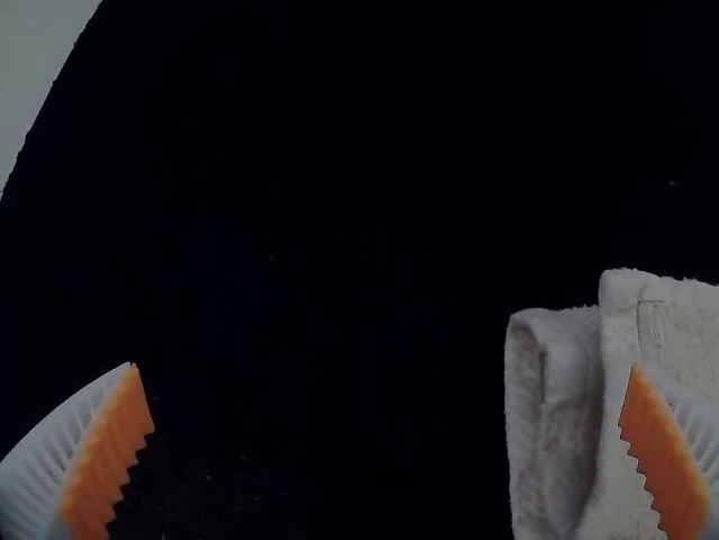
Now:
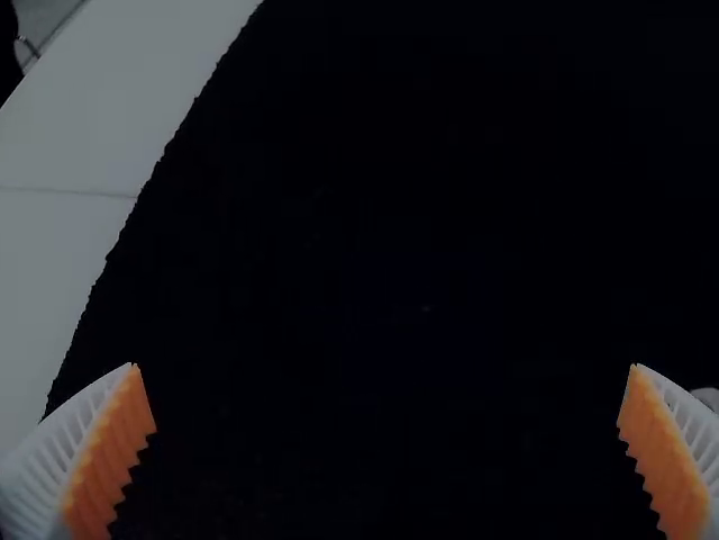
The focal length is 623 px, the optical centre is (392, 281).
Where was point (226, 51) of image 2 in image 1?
[85, 28]
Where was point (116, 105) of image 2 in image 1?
out of view
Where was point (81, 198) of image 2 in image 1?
out of view
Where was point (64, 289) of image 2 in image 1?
out of view
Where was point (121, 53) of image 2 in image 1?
out of view
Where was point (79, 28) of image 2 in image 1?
out of view
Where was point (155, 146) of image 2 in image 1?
[20, 137]
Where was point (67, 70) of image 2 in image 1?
out of view
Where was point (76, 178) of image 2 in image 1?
out of view
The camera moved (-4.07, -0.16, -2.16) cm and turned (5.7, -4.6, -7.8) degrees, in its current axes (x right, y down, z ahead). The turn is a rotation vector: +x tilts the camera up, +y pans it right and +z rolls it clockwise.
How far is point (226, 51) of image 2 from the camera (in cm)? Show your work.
Match in image 1: (85, 28)
Lens distortion: too large to triangulate
Estimated depth: about 37.6 cm
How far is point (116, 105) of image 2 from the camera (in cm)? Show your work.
Match in image 1: out of view, so can't triangulate
Estimated depth: about 35.5 cm
